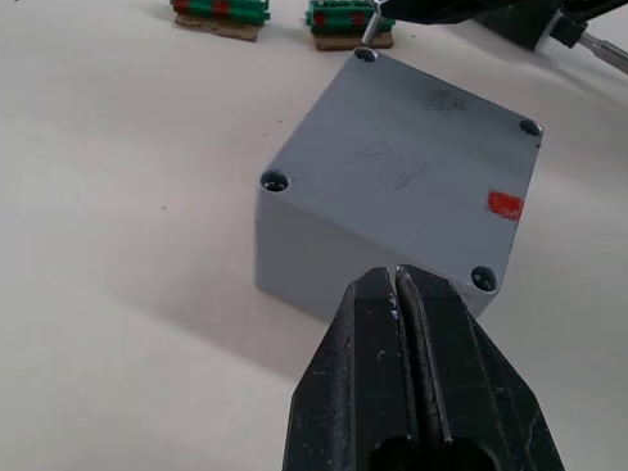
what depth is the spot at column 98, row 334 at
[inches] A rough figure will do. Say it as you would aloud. seven inches
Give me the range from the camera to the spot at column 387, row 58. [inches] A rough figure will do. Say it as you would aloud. seven inches
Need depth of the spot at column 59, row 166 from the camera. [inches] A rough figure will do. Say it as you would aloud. eight inches
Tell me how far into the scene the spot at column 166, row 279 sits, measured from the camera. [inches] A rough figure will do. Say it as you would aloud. seven inches
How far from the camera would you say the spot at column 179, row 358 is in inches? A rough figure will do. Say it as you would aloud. seven inches
